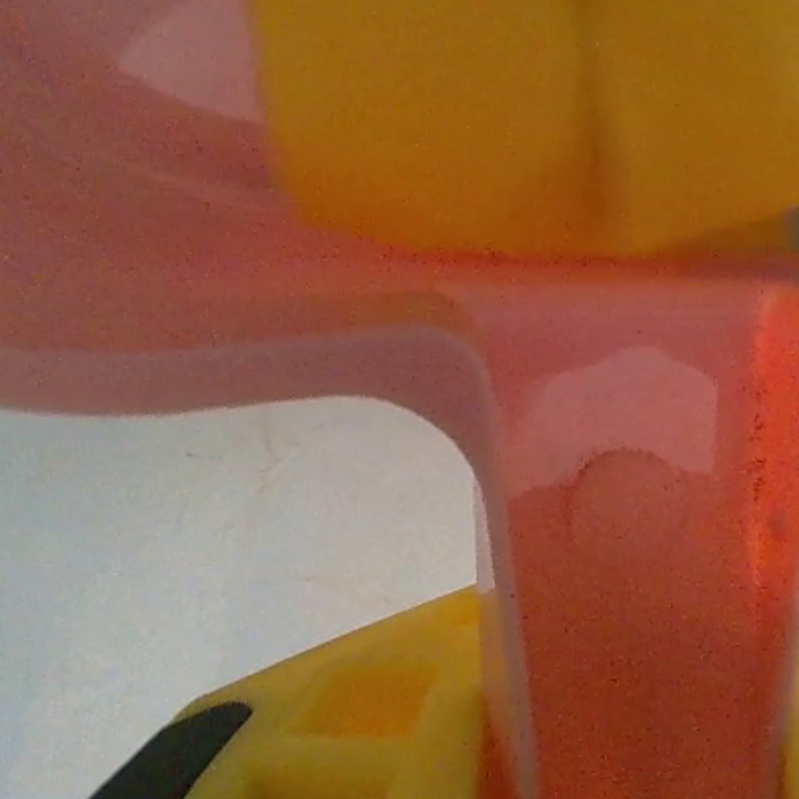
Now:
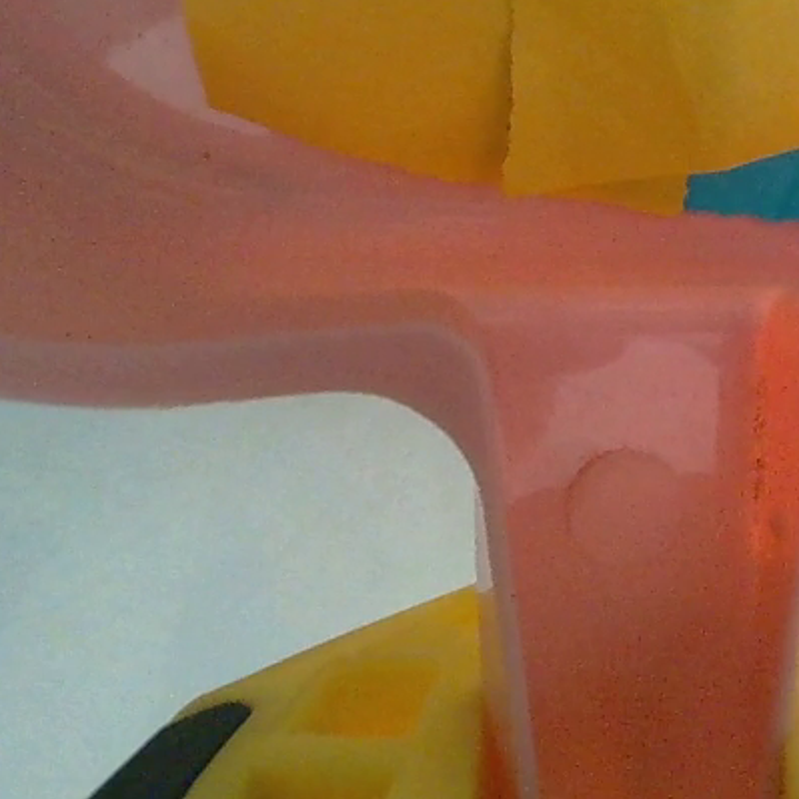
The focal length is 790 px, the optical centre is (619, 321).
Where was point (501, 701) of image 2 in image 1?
on the gripper
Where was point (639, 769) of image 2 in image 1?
moved
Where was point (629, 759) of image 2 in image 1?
moved
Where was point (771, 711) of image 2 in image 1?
on the gripper
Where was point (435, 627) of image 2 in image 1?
on the gripper
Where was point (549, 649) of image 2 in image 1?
moved
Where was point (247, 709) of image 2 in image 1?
on the gripper
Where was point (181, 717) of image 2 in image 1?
on the gripper
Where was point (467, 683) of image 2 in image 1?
on the gripper
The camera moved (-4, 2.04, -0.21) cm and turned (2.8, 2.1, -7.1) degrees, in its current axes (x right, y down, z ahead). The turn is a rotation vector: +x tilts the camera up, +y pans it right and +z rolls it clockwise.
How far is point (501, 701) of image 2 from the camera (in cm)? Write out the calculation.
Match in image 1: it moves with the camera, so can't triangulate
Estimated depth ≈ 6.4 cm
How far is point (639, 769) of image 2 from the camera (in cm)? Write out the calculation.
Match in image 1: it moved, so can't triangulate
Estimated depth ≈ 6.6 cm
